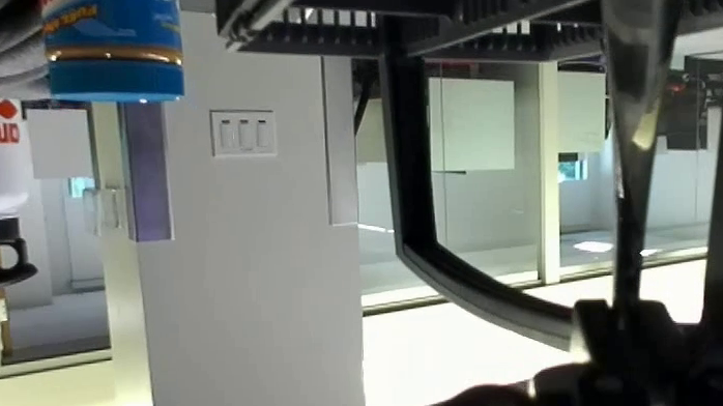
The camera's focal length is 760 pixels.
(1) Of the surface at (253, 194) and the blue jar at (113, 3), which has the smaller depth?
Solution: The blue jar at (113, 3).
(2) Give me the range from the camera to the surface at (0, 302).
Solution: 353.9 cm.
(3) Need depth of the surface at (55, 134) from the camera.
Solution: 357.2 cm.
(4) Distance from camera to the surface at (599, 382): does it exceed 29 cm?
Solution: No.
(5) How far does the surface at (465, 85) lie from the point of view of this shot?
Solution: 441.2 cm.
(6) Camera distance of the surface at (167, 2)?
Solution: 45.8 cm.
